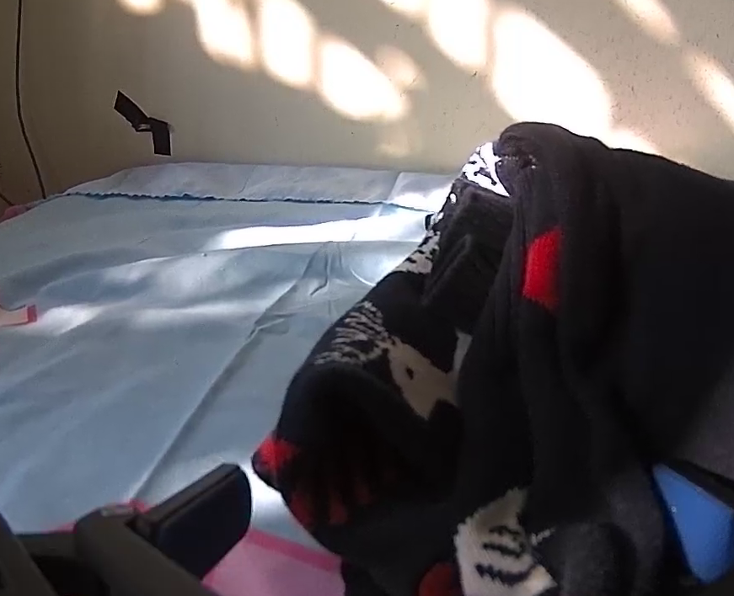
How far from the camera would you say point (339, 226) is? 0.409 meters
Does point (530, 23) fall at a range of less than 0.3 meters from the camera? No
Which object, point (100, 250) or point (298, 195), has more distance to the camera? Point (298, 195)
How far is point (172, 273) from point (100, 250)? 0.069 meters
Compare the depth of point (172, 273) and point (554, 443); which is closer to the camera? Point (554, 443)
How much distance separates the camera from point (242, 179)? 0.509 meters
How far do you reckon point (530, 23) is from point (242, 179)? 0.262 meters
